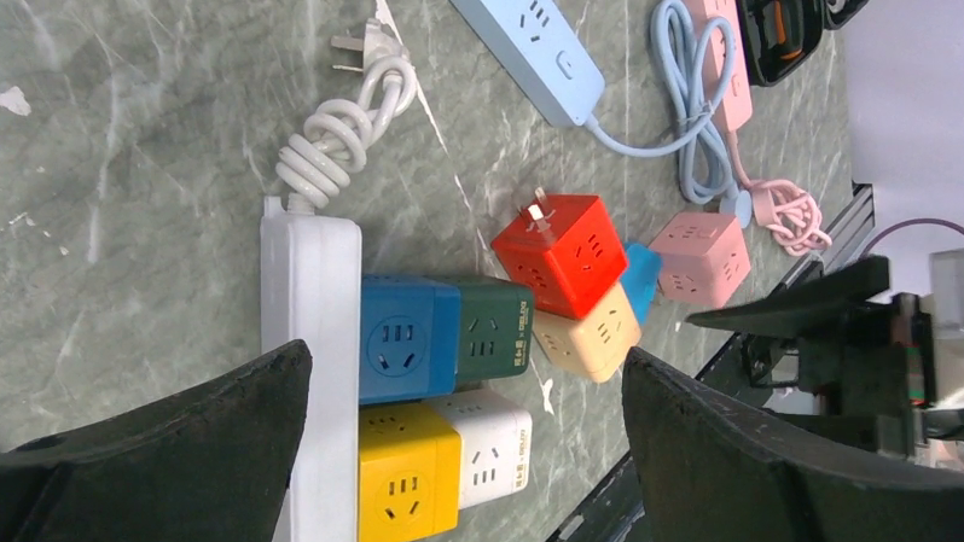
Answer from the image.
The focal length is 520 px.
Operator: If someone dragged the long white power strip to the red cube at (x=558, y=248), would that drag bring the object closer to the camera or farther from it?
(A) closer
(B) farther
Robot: B
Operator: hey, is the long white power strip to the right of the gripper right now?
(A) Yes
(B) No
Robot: B
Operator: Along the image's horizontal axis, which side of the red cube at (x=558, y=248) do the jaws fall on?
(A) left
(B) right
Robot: A
